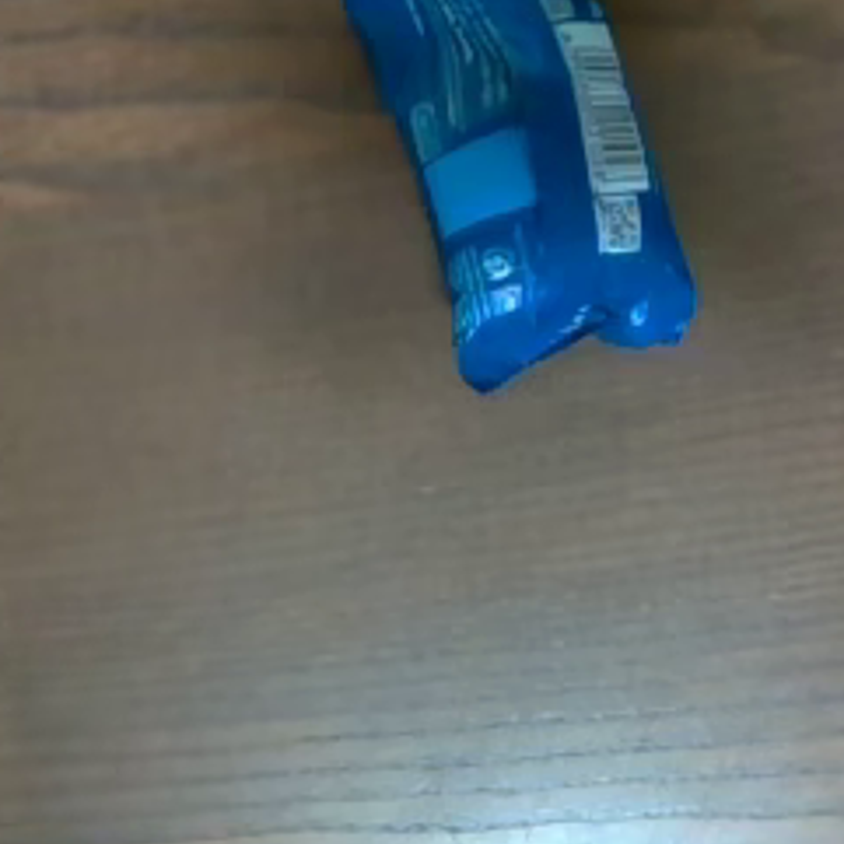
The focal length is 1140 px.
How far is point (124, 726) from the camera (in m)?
0.279
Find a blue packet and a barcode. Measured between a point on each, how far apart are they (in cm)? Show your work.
Blue packet: at (478, 19), depth ≈ 23.3 cm
Barcode: at (597, 71), depth ≈ 23.2 cm
Gap in the image plane ≈ 2.7 cm
Depth gap = 23.3 - 23.2 = 0.1 cm
Straight-line distance = sqrt(gap in the image plane^2 + depth gap^2) = sqrt(2.7^2 + 0.1^2) = 2.7 cm
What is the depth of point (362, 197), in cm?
26.8
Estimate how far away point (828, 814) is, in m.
0.273
